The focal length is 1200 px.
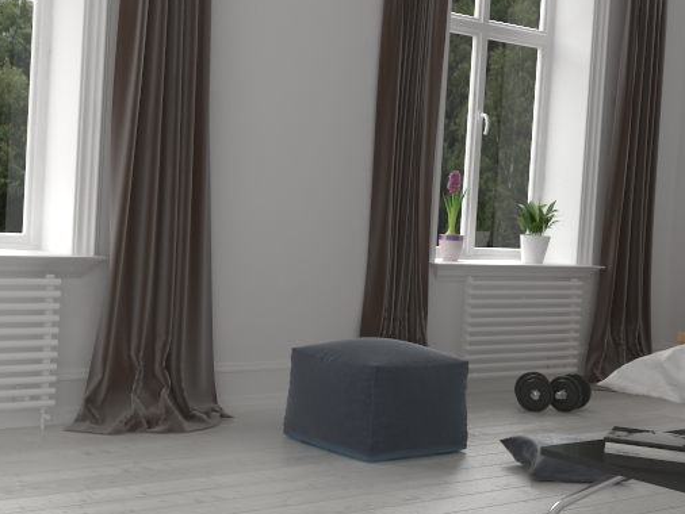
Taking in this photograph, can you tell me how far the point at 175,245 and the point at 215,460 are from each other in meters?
0.99

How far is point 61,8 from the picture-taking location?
4918 mm

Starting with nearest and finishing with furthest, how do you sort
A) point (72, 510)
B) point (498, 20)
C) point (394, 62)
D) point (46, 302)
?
point (72, 510)
point (46, 302)
point (394, 62)
point (498, 20)

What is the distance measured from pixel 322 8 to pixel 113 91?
3.83 ft

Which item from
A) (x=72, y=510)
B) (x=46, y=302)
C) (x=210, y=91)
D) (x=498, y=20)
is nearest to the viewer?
(x=72, y=510)

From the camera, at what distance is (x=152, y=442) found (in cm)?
453

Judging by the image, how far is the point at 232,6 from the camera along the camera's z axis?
5181mm

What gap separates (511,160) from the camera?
6911 millimetres

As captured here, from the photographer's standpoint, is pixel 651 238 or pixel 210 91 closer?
pixel 210 91

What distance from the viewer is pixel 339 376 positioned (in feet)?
14.7

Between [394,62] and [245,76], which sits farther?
[394,62]

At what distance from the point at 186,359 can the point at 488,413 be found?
154cm

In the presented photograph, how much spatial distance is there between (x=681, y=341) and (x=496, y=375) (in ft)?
3.38

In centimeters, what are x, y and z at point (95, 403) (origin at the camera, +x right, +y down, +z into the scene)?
(-98, 58, 474)

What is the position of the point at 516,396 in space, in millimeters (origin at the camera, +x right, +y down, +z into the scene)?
(838, 676, 5831)

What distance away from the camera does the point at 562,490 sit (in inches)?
166

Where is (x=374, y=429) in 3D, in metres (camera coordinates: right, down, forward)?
(0.12, 0.63, 4.42)

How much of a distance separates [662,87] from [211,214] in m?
3.27

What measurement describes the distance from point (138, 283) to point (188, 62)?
924 millimetres

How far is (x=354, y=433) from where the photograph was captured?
444 cm

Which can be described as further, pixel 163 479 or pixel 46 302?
pixel 46 302

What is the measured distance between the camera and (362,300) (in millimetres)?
5788

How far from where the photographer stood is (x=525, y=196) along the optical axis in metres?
7.02
